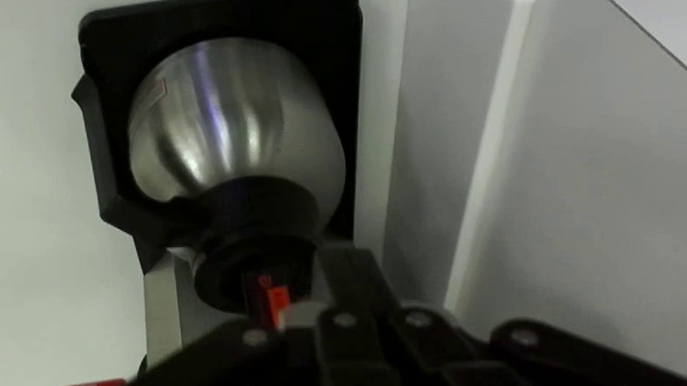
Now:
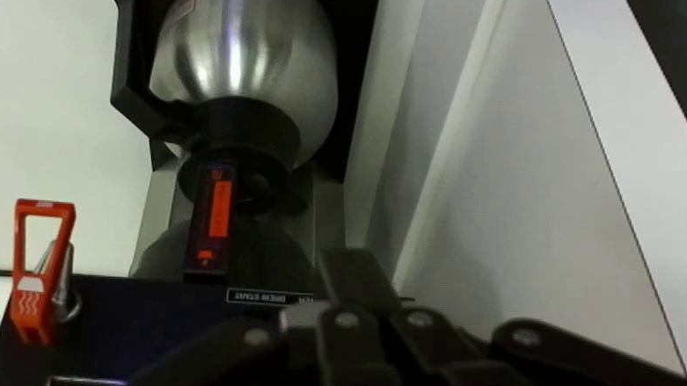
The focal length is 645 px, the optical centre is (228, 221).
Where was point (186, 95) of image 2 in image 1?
[182, 189]
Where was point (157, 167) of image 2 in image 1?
[147, 271]
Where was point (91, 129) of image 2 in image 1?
[72, 245]
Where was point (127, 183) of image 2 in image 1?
[120, 298]
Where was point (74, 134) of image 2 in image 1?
[46, 253]
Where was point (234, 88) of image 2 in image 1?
[232, 169]
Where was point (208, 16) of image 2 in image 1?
[182, 97]
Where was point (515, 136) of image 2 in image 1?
[593, 157]
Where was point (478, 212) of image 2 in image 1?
[553, 248]
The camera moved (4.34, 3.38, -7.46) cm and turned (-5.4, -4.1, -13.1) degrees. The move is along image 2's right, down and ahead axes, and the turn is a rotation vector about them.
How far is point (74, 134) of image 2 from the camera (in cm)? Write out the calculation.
Same point in image 1: (46, 253)
Lens distortion: small
With the camera's turn undone = (46, 253) rotated by (5.4, 4.1, 13.1) degrees = (99, 156)
Parallax in x = 99 - 74 = 25 px
Pixels from centre = 99 - 228 = -129 px
Depth = (focal length * move right - pixels from centre * move ahead) / parallax = (645 * 4.34 - (-129) * (-7.46)) / 25 = (2799.3 - 962.34) / 25 = 1836.96 / 25 = 73.5 cm
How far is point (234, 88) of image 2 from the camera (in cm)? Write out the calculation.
Same point in image 1: (232, 169)
Lens distortion: small
With the camera's turn undone = (232, 169) rotated by (5.4, 4.1, 13.1) degrees = (297, 115)
Parallax in x = 297 - 234 = 63 px
Pixels from centre = 297 - 228 = 69 px
Depth = (focal length * move right - pixels from centre * move ahead) / parallax = (645 * 4.34 - 69 * (-7.46)) / 63 = (2799.3 - (-514.74)) / 63 = 3314.04 / 63 = 52.6 cm
